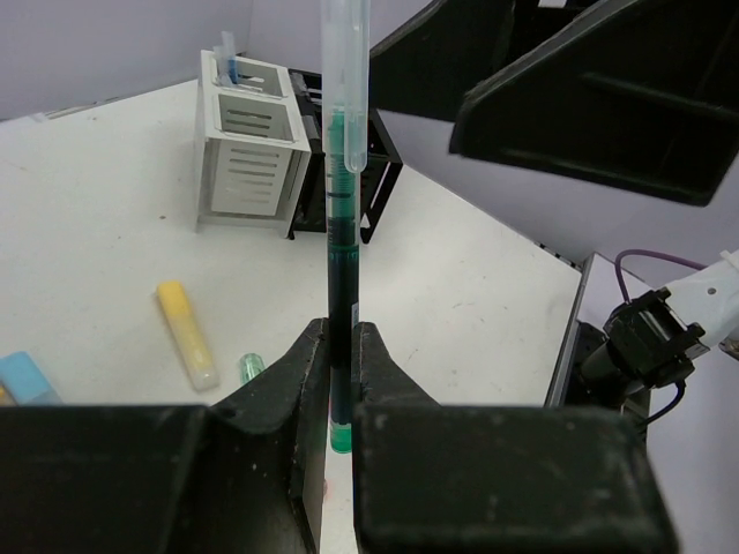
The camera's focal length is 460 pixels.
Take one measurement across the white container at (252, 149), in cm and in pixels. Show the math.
Physical size ≈ 20.8 cm
Edge pixels: (247, 224), (258, 61)
Size in the image = √((258 - 247)² + (224 - 61)²) = 163 px
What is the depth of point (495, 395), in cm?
50.4
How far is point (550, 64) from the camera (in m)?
0.101
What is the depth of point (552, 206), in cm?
75.3
